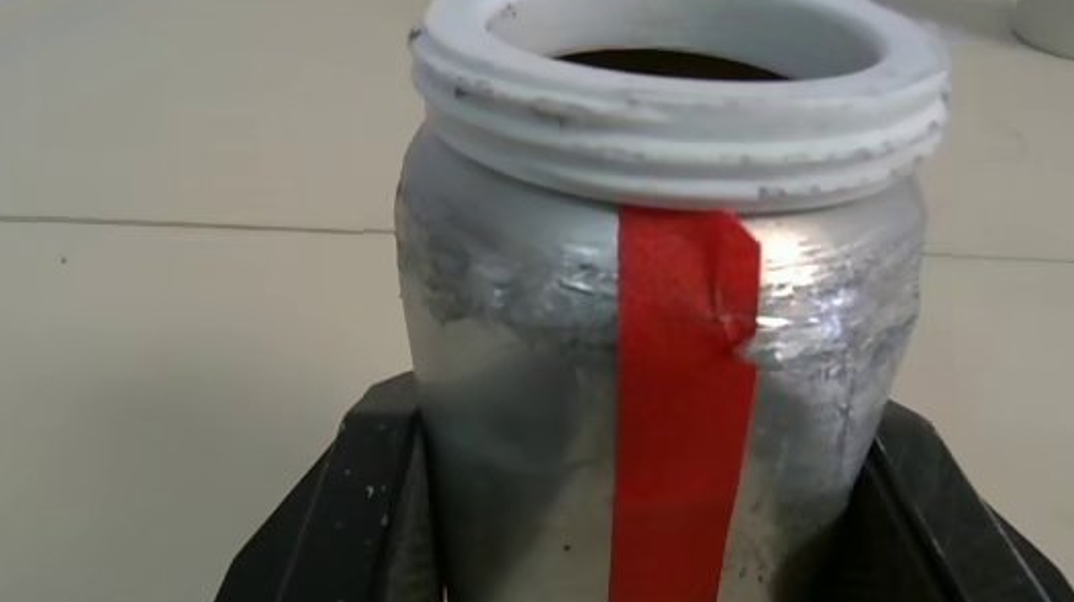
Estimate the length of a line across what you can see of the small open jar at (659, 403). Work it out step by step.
Actual span ≈ 3.8 cm
Opposite edges: (419, 380), (876, 424)
Apparent span = √((876 − 419)² + (424 − 380)²) = 459 px
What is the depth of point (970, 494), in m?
0.066
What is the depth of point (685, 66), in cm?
7.8
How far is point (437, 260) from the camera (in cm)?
6.2
